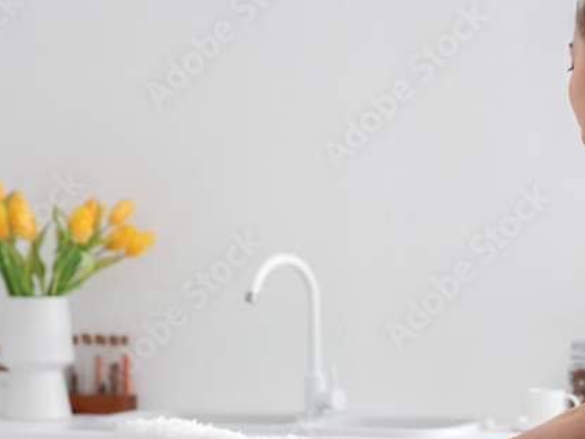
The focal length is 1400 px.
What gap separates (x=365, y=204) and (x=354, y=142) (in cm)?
13

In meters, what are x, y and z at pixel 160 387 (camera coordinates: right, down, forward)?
(-0.30, 0.38, 3.12)

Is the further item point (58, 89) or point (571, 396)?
point (58, 89)

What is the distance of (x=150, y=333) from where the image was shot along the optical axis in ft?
10.3

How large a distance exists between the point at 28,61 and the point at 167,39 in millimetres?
342

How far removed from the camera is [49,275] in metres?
3.23

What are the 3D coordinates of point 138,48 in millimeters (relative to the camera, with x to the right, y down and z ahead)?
(-344, -381, 3162)

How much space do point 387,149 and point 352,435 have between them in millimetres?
655

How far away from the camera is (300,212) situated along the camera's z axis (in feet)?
9.94

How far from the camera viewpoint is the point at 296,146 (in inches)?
120

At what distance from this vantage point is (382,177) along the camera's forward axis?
9.77 ft

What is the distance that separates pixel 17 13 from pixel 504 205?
121 centimetres

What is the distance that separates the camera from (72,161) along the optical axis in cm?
320

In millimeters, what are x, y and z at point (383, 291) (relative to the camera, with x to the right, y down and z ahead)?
(194, 152, 2973)

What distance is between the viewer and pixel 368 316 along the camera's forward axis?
298cm

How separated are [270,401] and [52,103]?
0.85m

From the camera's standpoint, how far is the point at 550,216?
9.39 feet

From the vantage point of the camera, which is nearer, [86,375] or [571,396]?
[571,396]

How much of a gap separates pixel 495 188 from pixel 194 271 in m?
0.69

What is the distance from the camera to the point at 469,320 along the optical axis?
9.56 feet
